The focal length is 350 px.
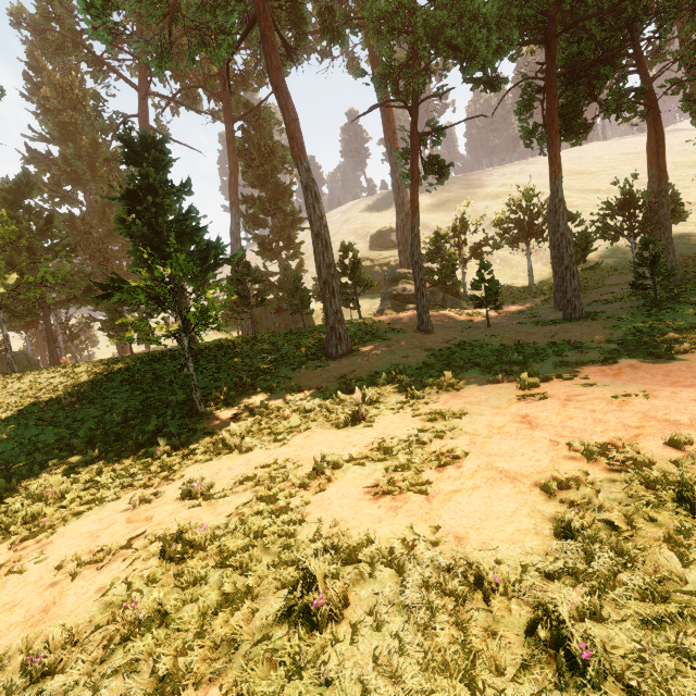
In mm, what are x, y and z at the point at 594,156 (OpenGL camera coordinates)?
(47866, 37299, -67625)

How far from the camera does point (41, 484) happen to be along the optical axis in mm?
8680

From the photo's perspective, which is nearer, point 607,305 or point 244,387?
point 244,387

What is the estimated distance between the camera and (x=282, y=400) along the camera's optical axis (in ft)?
39.5

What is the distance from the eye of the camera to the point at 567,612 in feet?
8.14

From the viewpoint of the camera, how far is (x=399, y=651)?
8.65 ft

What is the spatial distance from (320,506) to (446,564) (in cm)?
224

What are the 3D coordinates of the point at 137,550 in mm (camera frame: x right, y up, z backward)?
(-2927, -2821, -4840)

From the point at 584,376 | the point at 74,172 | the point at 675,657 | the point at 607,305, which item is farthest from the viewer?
the point at 74,172

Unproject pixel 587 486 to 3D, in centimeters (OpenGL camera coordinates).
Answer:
(292, -169, -424)

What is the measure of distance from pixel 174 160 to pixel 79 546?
1847 cm

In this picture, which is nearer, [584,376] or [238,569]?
[238,569]

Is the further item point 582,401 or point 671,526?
point 582,401

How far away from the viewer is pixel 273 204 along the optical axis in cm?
3538

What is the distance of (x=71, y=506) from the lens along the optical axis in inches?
286

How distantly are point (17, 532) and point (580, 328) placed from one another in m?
21.0

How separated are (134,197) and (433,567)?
18.1 metres

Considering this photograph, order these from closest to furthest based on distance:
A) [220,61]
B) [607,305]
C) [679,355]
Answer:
[679,355] → [220,61] → [607,305]

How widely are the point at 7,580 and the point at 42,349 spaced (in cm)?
5609

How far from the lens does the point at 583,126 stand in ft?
73.4

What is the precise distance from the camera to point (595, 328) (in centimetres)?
1680

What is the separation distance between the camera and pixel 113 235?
42594 mm

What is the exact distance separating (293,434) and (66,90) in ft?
177
